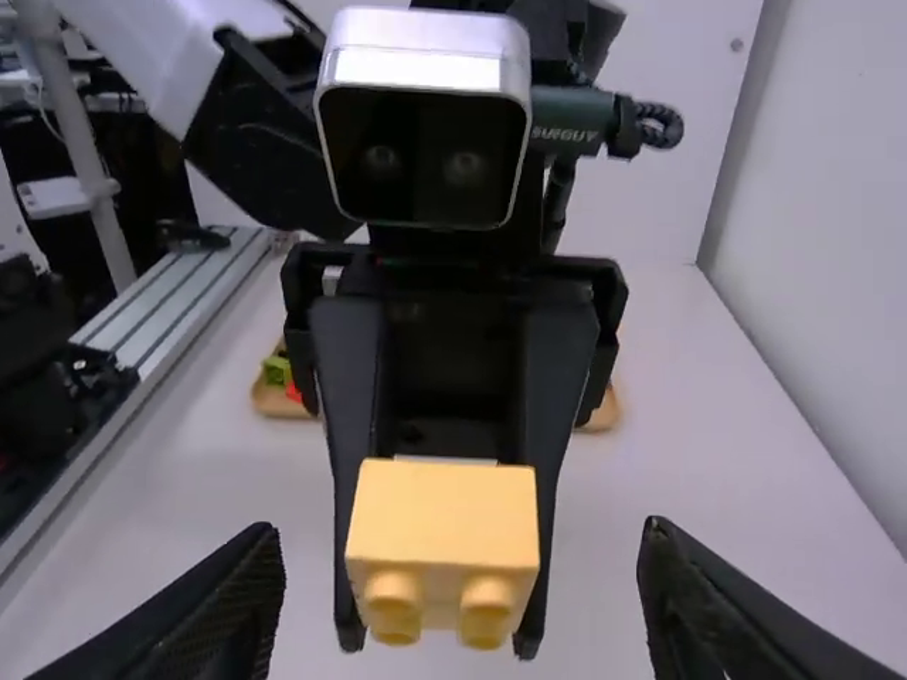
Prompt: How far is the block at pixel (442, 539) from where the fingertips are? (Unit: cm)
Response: 0.5 centimetres.

